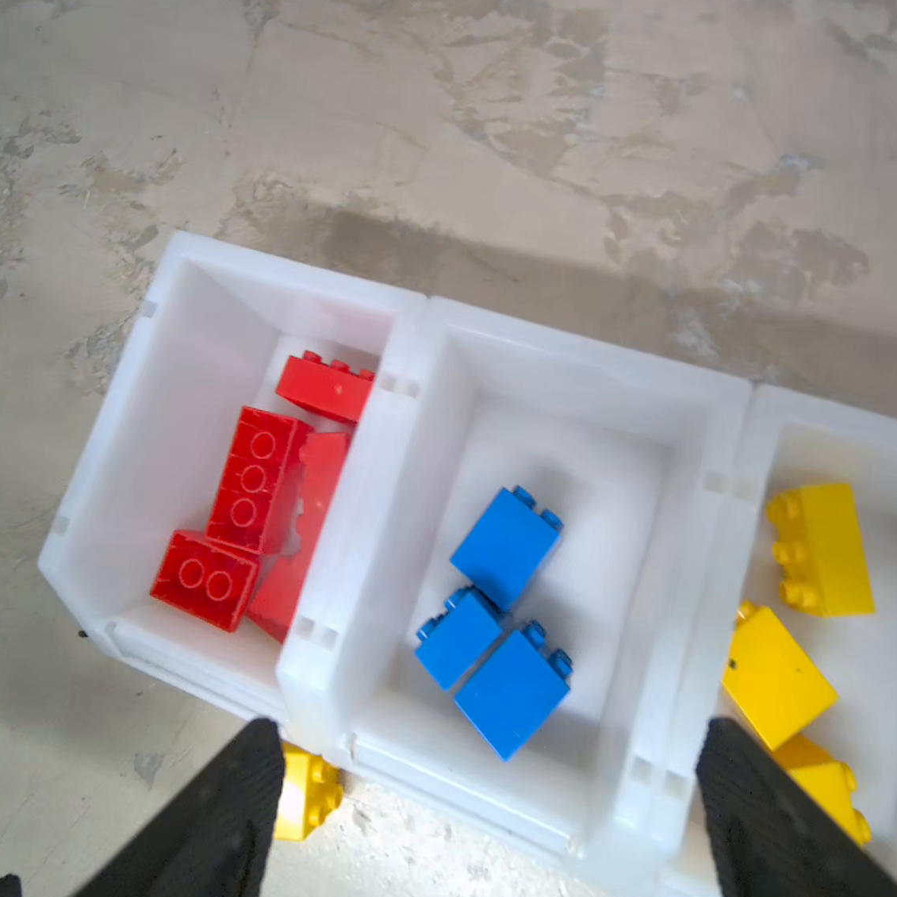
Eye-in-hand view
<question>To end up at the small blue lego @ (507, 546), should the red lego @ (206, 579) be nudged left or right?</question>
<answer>right</answer>
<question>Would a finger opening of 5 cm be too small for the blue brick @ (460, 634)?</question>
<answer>no</answer>
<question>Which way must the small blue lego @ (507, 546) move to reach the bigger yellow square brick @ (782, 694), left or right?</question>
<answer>right</answer>
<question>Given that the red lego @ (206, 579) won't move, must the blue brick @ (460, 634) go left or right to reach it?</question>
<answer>left</answer>
